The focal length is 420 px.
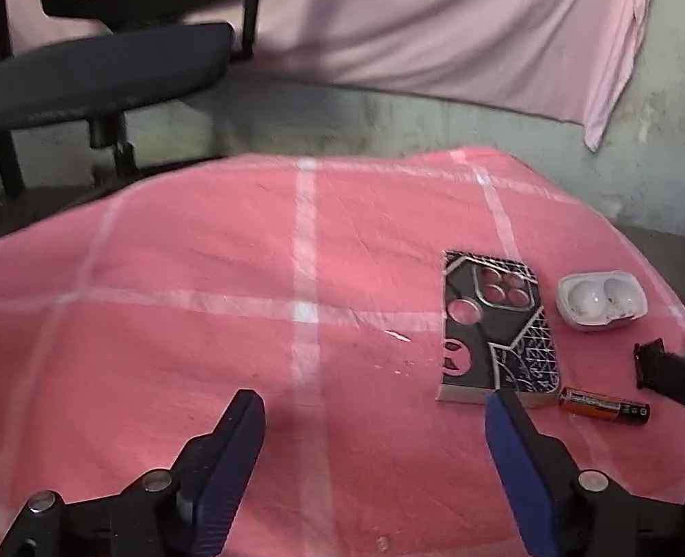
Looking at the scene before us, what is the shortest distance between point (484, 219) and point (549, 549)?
183 mm

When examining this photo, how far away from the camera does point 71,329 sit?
14.0 cm

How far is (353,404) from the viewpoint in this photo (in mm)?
137

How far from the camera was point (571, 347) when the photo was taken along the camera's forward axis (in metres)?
0.17

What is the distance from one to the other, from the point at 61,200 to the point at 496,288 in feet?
4.27

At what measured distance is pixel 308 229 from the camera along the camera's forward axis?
19.5cm

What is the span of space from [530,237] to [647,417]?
0.383 feet

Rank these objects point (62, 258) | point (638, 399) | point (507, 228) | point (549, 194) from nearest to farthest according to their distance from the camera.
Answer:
point (638, 399) → point (62, 258) → point (507, 228) → point (549, 194)

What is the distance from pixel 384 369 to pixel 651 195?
65.59 inches

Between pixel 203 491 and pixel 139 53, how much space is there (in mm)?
658

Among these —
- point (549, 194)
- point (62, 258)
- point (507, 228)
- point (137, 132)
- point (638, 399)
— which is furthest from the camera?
point (137, 132)

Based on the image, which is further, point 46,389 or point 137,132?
point 137,132

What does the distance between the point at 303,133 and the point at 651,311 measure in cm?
103.6

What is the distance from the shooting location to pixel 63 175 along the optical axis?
1076mm

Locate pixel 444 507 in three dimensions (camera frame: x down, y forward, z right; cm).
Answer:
(6.9, 11.0, 3.0)

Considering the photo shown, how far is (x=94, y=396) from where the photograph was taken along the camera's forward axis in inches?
4.76

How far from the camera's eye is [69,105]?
0.44 m

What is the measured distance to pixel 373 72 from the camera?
957 millimetres

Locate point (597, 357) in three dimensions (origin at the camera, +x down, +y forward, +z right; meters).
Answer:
(0.036, 0.163, 0.115)

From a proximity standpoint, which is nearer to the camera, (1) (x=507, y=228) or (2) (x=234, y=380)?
(2) (x=234, y=380)

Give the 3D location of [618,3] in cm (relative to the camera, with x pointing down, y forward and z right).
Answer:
(-76.6, 77.5, 73.4)

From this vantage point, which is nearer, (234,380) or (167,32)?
(234,380)

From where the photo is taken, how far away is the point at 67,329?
140 millimetres
